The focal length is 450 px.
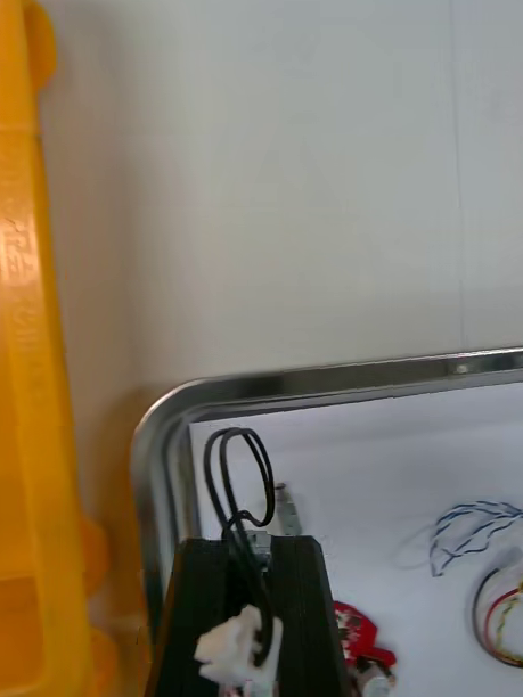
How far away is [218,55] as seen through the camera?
0.706ft

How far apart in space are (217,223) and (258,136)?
0.158 ft

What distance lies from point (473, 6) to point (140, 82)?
0.175m

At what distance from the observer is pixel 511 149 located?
23.8 centimetres

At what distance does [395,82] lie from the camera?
227 millimetres

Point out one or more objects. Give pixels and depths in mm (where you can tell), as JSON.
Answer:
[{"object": "metal tray", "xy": [163, 427], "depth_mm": 201}, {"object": "black cable", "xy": [245, 482]}]

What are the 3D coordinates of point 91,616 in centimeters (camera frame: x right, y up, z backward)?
(-9.0, -14.2, -23.5)

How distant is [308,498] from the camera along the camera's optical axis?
24.0 centimetres

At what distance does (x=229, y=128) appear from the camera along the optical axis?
0.719 feet

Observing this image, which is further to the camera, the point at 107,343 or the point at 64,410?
the point at 107,343

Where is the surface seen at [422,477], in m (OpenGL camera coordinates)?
(0.088, -0.071, -0.247)

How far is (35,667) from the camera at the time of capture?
17.3 centimetres

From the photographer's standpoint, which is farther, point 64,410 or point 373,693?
point 373,693

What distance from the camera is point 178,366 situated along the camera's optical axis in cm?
22.7

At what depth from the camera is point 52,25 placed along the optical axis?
20.5 centimetres

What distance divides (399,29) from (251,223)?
0.411 ft

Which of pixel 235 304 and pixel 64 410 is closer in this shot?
pixel 64 410

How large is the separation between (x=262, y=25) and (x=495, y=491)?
276 mm
